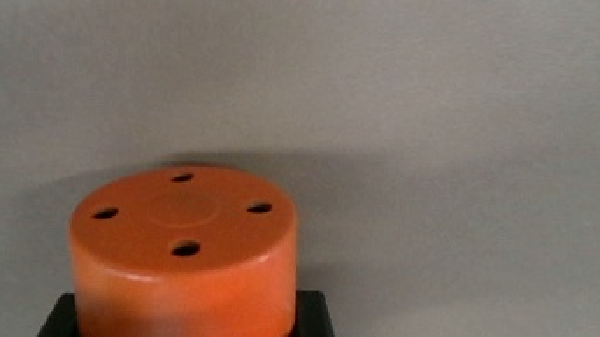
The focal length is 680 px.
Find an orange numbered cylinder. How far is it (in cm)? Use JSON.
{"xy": [181, 250], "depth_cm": 12.9}
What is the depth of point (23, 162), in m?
0.162
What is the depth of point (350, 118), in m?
0.158
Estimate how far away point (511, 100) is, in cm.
15.7
